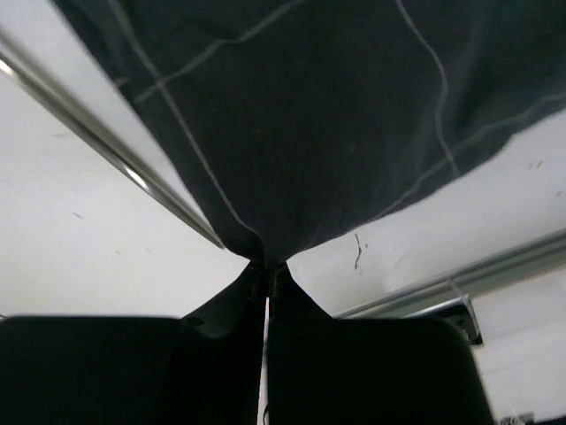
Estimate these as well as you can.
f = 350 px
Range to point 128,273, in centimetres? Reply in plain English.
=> The z-distance from the camera to point 128,273 is 24.9 cm.
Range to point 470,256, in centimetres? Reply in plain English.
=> The z-distance from the camera to point 470,256 is 27.3 cm.
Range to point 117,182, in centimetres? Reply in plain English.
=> The z-distance from the camera to point 117,182 is 19.2 cm.
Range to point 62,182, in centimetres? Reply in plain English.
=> The z-distance from the camera to point 62,182 is 18.8 cm.
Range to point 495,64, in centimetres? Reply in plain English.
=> The z-distance from the camera to point 495,64 is 15.7 cm.
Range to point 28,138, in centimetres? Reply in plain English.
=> The z-distance from the camera to point 28,138 is 16.8 cm.
